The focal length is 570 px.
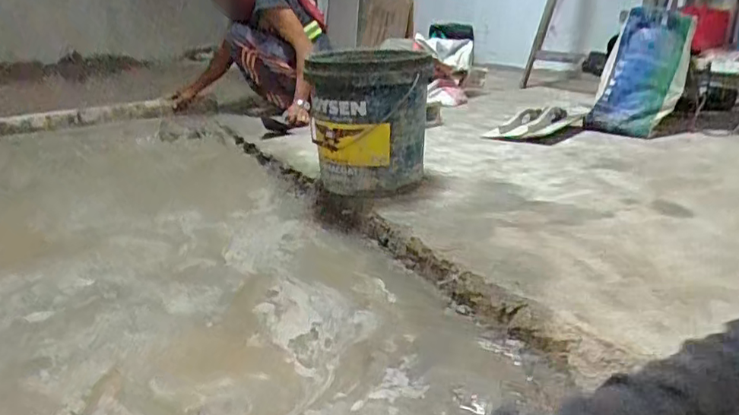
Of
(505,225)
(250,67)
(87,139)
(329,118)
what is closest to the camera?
(505,225)

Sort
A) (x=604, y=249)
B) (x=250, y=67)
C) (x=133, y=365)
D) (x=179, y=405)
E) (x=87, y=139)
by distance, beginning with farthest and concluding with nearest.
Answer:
1. (x=250, y=67)
2. (x=87, y=139)
3. (x=604, y=249)
4. (x=133, y=365)
5. (x=179, y=405)

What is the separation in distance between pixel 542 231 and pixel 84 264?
0.941 metres

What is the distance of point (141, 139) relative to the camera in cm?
217.4

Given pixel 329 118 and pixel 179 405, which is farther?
pixel 329 118

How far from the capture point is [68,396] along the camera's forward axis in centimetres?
81.9

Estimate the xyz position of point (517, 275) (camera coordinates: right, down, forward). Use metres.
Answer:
(0.249, 0.115, 0.968)

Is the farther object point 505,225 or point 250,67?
point 250,67

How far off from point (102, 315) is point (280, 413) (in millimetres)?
456

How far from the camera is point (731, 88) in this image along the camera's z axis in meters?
1.694

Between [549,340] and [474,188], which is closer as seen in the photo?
[549,340]

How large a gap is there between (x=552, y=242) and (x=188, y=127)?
5.628 ft

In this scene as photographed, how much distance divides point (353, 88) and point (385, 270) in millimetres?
428

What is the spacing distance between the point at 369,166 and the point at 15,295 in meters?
0.788

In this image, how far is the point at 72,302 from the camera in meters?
1.086

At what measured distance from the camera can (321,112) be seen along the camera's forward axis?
137.6cm

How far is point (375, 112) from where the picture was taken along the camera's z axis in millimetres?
1287

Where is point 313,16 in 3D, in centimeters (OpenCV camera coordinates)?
(-24.3, -83.3, 250.1)

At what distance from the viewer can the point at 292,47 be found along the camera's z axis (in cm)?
228.0

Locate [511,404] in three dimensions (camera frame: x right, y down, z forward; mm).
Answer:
(190, 265, 771)

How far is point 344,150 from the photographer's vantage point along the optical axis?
1.364 meters

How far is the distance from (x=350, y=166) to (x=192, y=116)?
1200mm

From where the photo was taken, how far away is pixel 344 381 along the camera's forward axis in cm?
82.7
